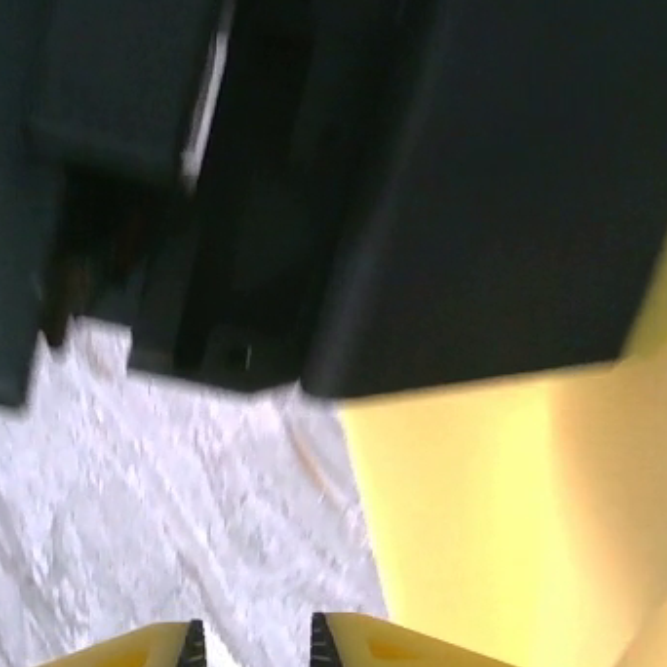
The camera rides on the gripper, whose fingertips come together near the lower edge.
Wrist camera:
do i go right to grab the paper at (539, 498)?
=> Yes.
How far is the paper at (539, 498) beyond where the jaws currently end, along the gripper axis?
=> Something like 1.8 inches.
